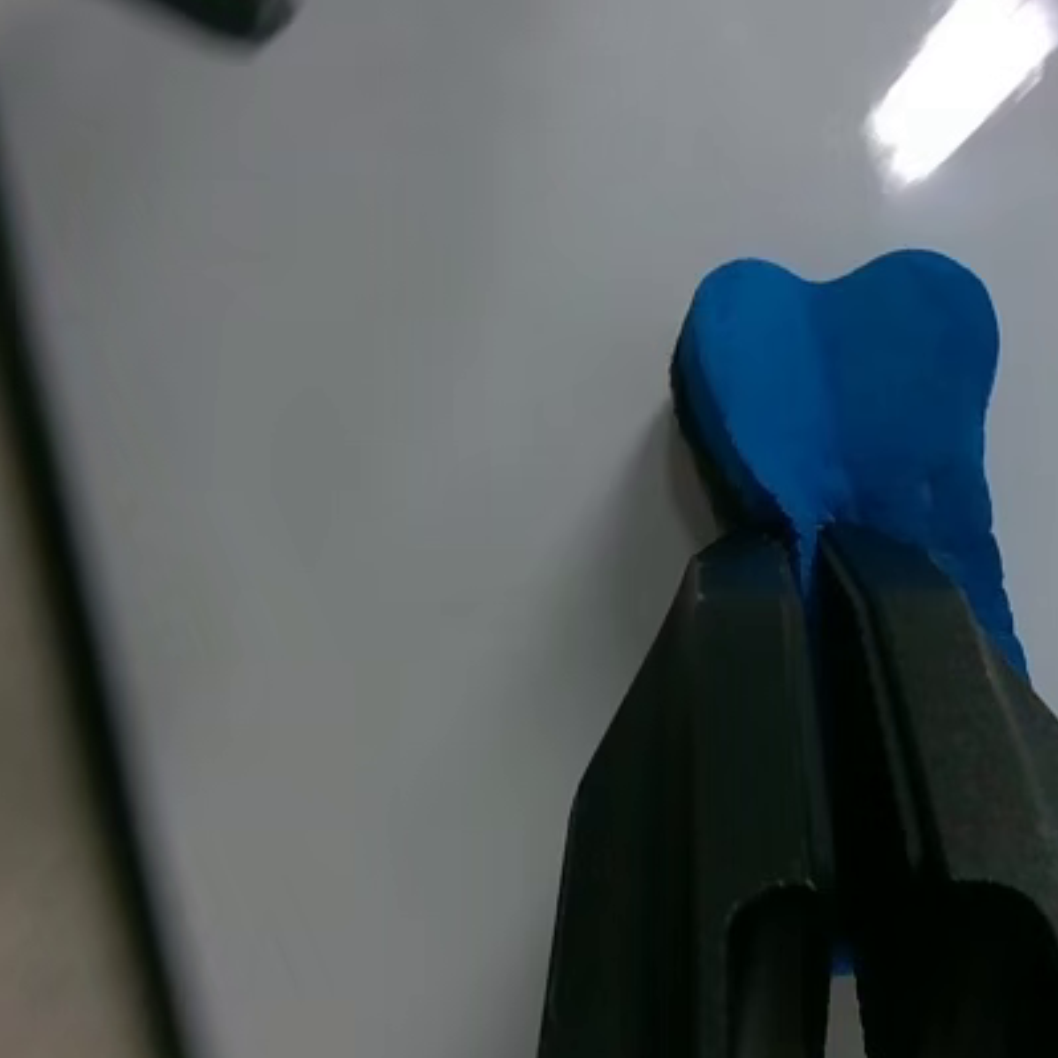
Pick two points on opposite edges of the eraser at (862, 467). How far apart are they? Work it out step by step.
Real size ≈ 2.8 cm
Opposite edges: (711, 480), (983, 458)
Size in pixels = √((983 − 711)² + (480 − 458)²) = 273 px
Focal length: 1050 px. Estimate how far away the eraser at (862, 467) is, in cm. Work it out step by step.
Distance = focal length × real size ÷ size in pixels = 1050 × 2.8 ÷ 273 = 10.8 cm
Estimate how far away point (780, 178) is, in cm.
13.9
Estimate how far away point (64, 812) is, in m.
0.11
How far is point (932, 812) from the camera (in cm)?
6.1
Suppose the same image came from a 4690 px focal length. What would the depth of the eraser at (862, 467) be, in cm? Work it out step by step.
Distance = focal length × real size ÷ size in pixels = 4690 × 2.8 ÷ 273 = 48.1 cm
